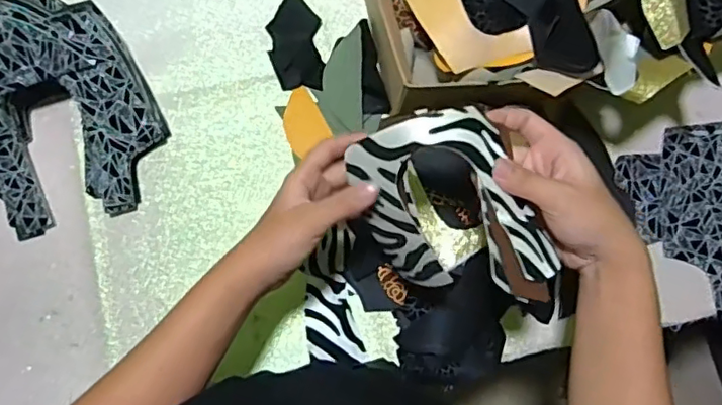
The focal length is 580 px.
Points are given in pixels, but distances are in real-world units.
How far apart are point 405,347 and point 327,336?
0.074 meters

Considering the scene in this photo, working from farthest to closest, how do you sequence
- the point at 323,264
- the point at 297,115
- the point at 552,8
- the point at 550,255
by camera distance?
the point at 297,115 → the point at 323,264 → the point at 552,8 → the point at 550,255

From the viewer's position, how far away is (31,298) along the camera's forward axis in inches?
21.66

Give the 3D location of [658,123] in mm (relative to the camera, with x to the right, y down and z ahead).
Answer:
(302, -80, 602)

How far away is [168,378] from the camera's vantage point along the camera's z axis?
375 mm

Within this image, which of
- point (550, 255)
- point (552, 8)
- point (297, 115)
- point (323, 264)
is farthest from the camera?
point (297, 115)

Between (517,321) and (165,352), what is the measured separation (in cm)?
33.1

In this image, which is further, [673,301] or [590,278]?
[673,301]

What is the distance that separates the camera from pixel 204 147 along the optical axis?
590 millimetres

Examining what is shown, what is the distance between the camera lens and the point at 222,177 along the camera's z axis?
0.584m

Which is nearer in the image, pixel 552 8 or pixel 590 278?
pixel 590 278

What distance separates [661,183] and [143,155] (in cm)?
51.4

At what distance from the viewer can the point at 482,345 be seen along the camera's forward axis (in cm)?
54.1

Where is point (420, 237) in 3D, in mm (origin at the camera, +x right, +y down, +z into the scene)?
(41, 25, 413)

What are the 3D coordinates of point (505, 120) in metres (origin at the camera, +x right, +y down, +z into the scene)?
(0.101, -0.058, 0.412)

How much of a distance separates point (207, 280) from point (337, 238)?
0.154 meters

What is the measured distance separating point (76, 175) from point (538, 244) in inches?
17.64

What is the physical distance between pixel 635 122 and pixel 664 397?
32.4 cm

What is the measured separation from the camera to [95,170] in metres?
0.560

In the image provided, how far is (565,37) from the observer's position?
1.595 ft

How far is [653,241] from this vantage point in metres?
0.580

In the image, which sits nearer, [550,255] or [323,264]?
[550,255]

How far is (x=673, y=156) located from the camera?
23.28 inches
